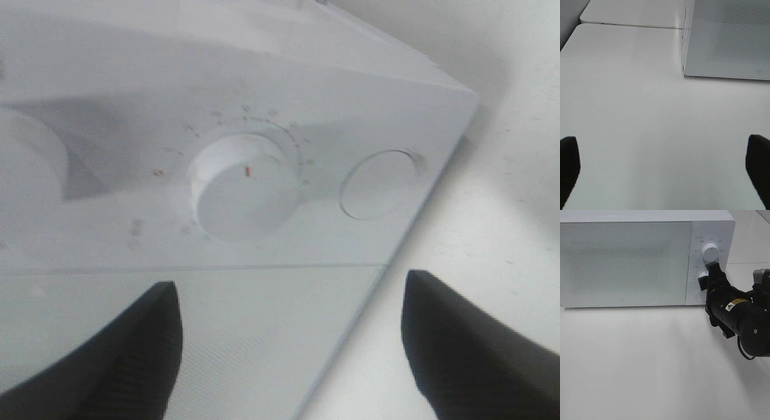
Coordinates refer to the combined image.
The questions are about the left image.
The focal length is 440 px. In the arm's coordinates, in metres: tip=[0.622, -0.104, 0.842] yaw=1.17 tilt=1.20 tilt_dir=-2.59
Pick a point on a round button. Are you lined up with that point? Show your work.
Round button: at (383, 184)
Spot straight below the gripper: (529, 302)
Gap right in the picture ≈ -0.030 m
Gap up in the picture ≈ 0.048 m
Picture right, in the arm's axes = (cos(yaw), sin(yaw)) = (cos(1.17), sin(1.17)) = (0.390, 0.921)
Picture up, in the arm's axes = (-sin(yaw), cos(yaw)) = (-0.921, 0.390)
Move = gap right * picture right + gap up * picture up = -0.030 * (0.390, 0.921) + 0.048 * (-0.921, 0.390) = (-0.056, -0.009) m
New position = tip + move = (0.622, -0.104) + (-0.056, -0.009) = (0.566, -0.113) m
Length of the move = sqrt((-0.056)^2 + (-0.009)^2) = 0.057 m
Lined up (within 0.02 m)? 0.057 >= 0.02, so no
